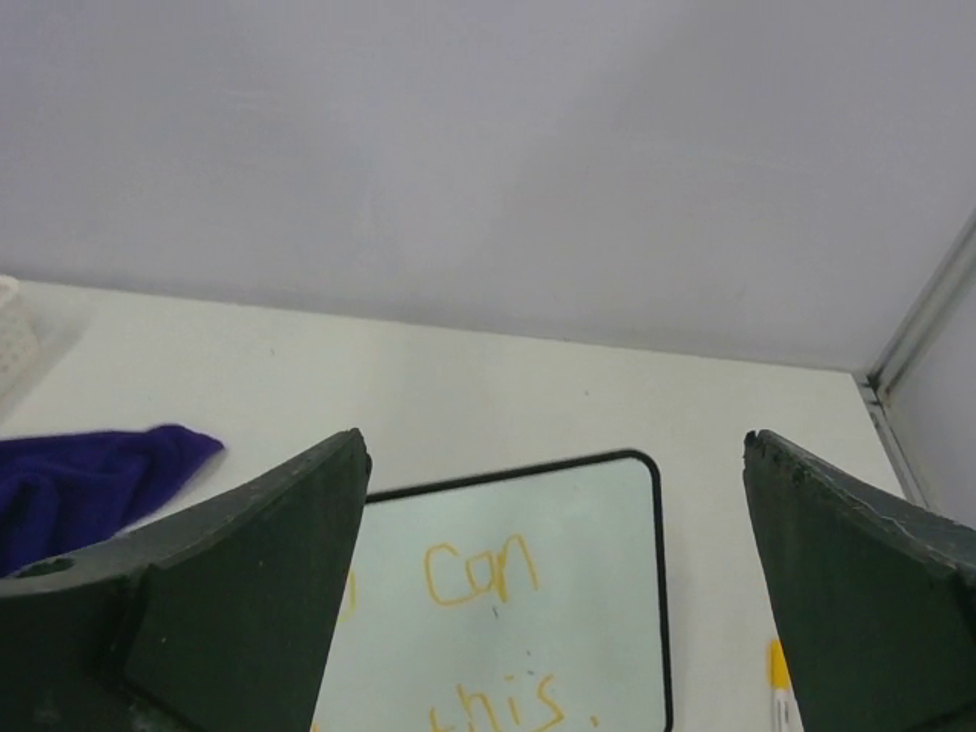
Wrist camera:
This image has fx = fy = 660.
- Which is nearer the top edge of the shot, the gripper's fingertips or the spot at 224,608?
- The gripper's fingertips.
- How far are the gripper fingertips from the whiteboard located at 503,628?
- 27.6 cm.
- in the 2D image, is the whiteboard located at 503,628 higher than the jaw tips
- No.
